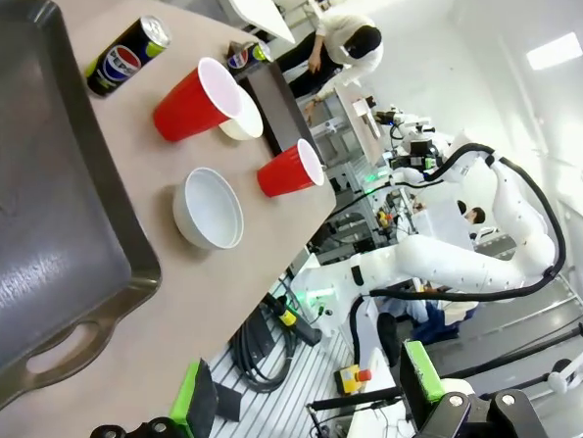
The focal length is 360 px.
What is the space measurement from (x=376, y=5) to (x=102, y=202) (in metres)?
4.275

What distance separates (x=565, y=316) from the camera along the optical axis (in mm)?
2781

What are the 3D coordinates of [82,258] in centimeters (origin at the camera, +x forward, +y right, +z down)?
(29.9, -20.0, 3.7)

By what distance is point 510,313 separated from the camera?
3.308 meters

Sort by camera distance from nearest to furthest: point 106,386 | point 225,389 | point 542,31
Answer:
point 106,386 → point 225,389 → point 542,31

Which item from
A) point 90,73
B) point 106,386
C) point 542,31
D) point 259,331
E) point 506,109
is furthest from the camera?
point 506,109

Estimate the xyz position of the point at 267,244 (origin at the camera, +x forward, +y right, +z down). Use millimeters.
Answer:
(642, -43, 46)

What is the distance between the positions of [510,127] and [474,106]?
51.4 centimetres

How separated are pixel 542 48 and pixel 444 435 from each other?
3.615m

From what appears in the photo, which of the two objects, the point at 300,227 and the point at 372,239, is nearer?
the point at 300,227

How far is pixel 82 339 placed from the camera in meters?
0.267

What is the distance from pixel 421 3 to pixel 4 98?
14.387 feet

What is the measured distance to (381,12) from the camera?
3616mm

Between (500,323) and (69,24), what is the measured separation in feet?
13.477

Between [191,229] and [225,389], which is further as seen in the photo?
[225,389]

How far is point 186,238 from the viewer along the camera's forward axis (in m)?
0.424

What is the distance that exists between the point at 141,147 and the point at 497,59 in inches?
161.87

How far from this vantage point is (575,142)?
2.464 m

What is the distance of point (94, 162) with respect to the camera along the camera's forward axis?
0.338 metres

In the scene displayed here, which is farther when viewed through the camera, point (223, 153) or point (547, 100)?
point (547, 100)

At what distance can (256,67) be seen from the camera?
0.687m

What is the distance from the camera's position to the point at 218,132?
24.57 inches

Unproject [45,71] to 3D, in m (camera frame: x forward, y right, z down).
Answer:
(0.308, -0.276, -0.168)
